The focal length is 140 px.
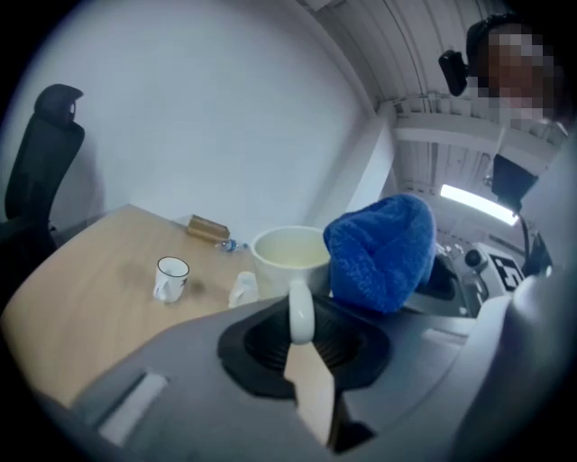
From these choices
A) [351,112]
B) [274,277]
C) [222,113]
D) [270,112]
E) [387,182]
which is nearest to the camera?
[274,277]

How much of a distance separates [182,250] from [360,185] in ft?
4.334

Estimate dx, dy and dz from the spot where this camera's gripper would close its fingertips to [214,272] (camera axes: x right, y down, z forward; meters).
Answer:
(-0.304, 0.110, 0.353)

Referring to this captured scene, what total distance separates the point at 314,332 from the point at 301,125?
1.141m

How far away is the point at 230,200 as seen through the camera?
78.5 centimetres

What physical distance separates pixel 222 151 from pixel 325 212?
95.0 cm

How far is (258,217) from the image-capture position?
0.932 m

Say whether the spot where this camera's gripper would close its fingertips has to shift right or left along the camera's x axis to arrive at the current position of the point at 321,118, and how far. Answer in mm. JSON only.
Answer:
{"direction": "right", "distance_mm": 230}

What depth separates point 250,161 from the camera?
2.513 ft

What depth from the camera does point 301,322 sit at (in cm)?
8.3

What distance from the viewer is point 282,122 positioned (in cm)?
77.1

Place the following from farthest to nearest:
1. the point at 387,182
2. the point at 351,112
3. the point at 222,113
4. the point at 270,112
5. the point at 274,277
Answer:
the point at 387,182, the point at 351,112, the point at 270,112, the point at 222,113, the point at 274,277

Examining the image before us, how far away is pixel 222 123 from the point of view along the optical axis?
586 millimetres

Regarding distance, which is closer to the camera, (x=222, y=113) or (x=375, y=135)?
(x=222, y=113)

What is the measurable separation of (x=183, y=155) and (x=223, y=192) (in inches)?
11.90

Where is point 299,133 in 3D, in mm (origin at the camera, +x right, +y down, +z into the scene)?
(56, -711, 870)

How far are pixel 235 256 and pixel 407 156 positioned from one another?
286.5 centimetres

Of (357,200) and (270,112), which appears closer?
(270,112)

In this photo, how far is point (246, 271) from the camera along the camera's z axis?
2.011ft

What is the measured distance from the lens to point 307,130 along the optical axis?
35.22 inches

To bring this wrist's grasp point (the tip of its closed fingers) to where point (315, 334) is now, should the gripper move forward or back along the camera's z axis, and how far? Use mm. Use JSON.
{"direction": "back", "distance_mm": 23}

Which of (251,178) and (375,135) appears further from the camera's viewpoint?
(375,135)

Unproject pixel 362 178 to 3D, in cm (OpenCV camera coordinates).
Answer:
(63.1, -46.5, 109.1)

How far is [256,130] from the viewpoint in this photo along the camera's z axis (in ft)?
2.324

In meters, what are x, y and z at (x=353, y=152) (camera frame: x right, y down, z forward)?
(0.629, -0.789, 1.208)

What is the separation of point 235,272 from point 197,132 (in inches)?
29.28

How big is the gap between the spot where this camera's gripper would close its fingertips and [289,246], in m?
0.051
